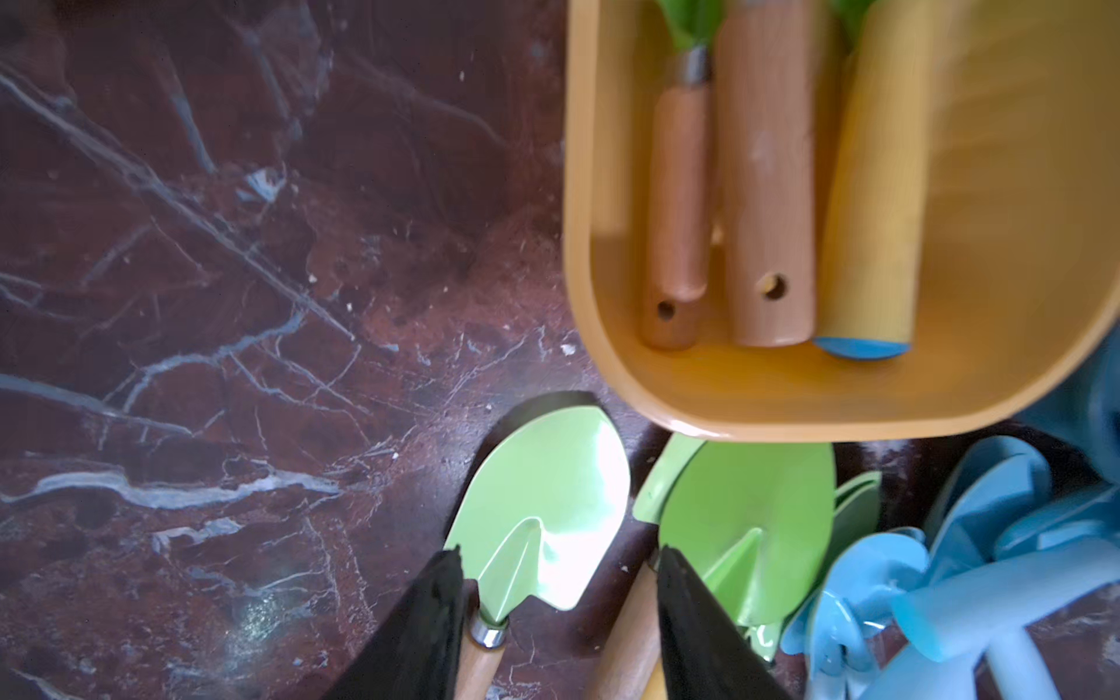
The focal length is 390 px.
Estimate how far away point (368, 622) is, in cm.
19.1
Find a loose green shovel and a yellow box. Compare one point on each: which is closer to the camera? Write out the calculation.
Loose green shovel: pixel (546, 503), depth ≈ 17.6 cm
Yellow box: pixel (579, 181), depth ≈ 8.7 cm
Compare the depths: 8.7 < 17.6
Closer to the camera: yellow box
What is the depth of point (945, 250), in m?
0.152
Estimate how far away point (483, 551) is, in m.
0.179
